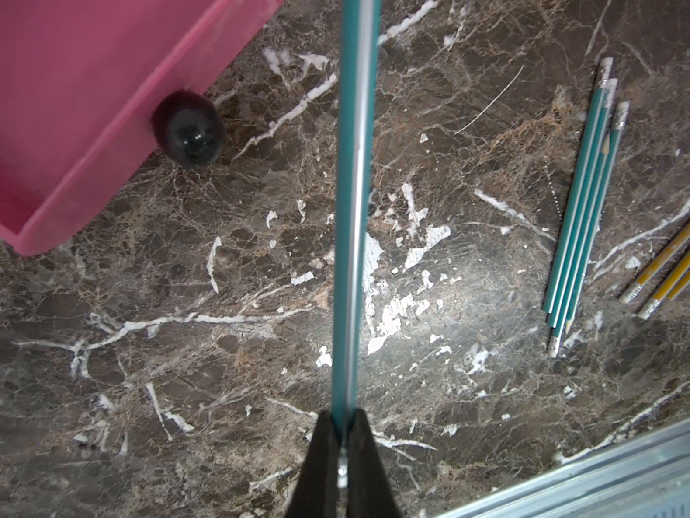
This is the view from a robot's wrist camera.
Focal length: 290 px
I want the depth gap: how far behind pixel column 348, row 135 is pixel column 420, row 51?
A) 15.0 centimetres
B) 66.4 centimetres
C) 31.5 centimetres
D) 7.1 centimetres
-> A
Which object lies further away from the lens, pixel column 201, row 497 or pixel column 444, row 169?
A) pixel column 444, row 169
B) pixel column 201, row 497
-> B
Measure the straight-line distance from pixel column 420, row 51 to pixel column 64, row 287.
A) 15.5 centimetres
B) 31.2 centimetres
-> B
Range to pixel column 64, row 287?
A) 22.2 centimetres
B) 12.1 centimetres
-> A
